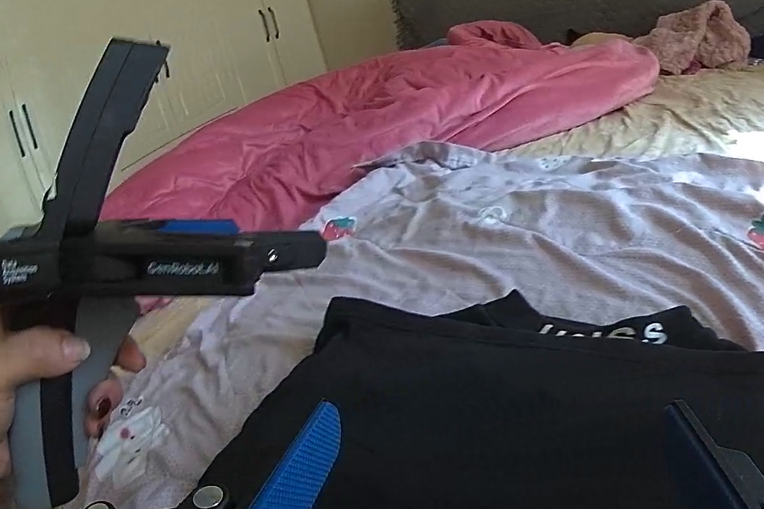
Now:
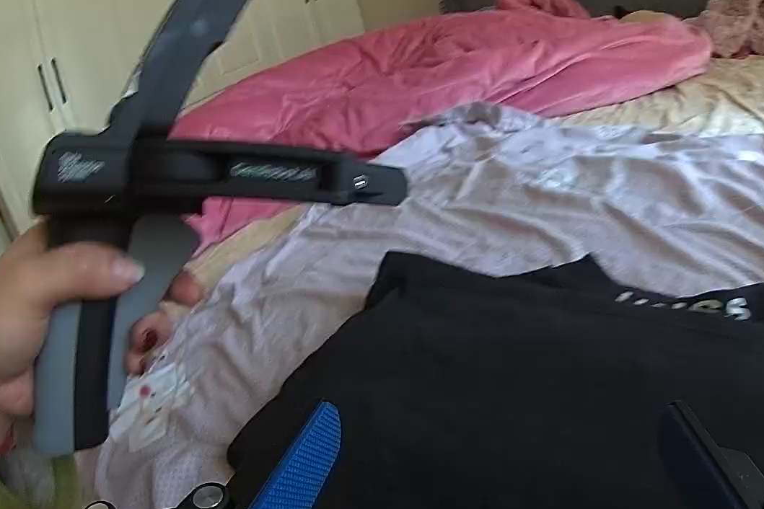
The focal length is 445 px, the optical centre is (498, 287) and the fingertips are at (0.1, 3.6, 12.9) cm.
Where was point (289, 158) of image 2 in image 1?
[194, 256]
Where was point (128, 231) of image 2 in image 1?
[73, 312]
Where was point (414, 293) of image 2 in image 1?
[356, 335]
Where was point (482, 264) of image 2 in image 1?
[420, 305]
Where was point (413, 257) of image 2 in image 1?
[355, 302]
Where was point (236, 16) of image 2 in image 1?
[145, 101]
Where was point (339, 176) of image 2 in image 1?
[240, 269]
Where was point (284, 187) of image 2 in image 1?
[194, 281]
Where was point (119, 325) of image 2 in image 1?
[76, 396]
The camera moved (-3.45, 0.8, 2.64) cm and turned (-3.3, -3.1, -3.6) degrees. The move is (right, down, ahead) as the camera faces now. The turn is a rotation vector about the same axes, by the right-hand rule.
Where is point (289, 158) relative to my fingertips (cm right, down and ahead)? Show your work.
Same point in image 1: (194, 256)
Lens distortion: large, but it has little effect on this depth
Without the rotation = (194, 256) rotated by (3.3, 3.1, 3.6) degrees = (229, 214)
Shift in x = 229 - 289 = -60 px
Pixels from centre = 229 - 498 = -269 px
Depth = (focal length * move right - pixels from centre * move ahead) / shift = (445 * (-3.45) - (-269) * 2.64) / (-60) = (-1535.25 - (-710.16)) / (-60) = -825.09 / (-60) = 13.8 cm
Right of the camera: about -7.3 cm
Down from the camera: about -4.5 cm
Offset = (right, down, depth) - fingertips = (-7.3, -4.5, 13.8) - (0.1, 3.6, 12.9) = (-7.4, -8.1, 0.9) cm
Between the fingers? no
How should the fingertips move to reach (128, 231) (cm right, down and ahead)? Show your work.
Same point in image 1: (73, 312)
Lens distortion: too large to triangulate
Depth by eye: about 13.1 cm
Right of the camera: about -14.9 cm
Down from the camera: about -2.3 cm
Offset = (right, down, depth) - fingertips = (-14.9, -2.3, 13.1) - (0.1, 3.6, 12.9) = (-15.0, -5.9, 0.2) cm
Between the fingers? no
